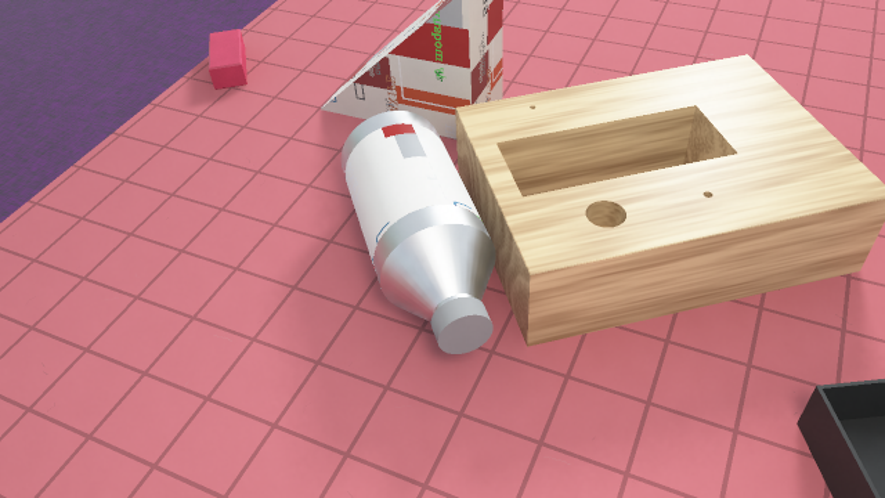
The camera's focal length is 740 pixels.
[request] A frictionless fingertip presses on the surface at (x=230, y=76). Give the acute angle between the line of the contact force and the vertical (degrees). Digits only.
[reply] 90
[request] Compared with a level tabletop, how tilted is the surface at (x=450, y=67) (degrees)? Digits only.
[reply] 90
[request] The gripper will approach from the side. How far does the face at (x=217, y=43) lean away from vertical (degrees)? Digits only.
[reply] 89
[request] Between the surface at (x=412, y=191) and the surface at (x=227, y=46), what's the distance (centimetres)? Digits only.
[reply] 31
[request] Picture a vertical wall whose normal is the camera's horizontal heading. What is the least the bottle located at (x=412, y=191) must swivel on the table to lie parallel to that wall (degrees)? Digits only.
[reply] 73
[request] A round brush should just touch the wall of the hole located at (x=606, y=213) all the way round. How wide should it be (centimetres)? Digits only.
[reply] 2
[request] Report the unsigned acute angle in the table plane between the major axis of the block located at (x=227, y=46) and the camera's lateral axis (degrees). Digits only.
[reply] 78
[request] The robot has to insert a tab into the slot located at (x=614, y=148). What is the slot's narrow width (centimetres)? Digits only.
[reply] 5
